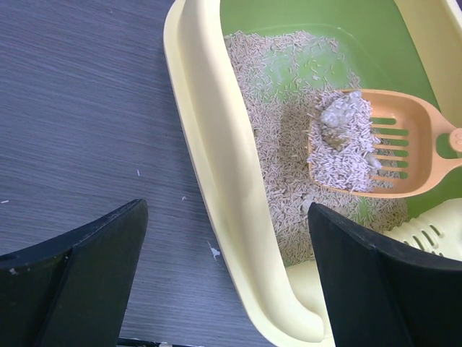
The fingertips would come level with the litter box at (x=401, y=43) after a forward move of 0.26m.
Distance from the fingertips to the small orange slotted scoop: 0.22m.
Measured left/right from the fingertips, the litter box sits 0.21m right.
